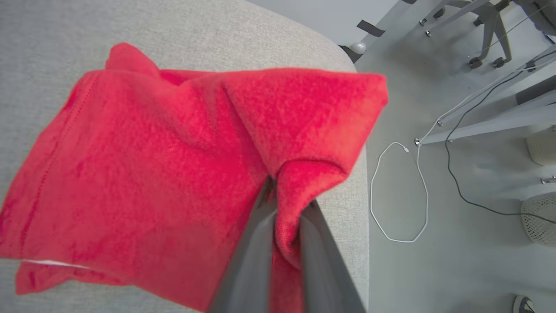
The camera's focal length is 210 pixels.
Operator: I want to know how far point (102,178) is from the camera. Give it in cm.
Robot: About 13.6 cm
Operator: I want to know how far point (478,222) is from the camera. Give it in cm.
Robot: About 105.1 cm
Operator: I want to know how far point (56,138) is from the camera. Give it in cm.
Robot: About 13.4 cm
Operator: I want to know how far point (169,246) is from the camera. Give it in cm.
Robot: About 12.9 cm
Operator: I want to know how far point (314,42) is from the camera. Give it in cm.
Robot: About 31.9 cm
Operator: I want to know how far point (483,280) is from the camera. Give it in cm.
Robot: About 93.9 cm
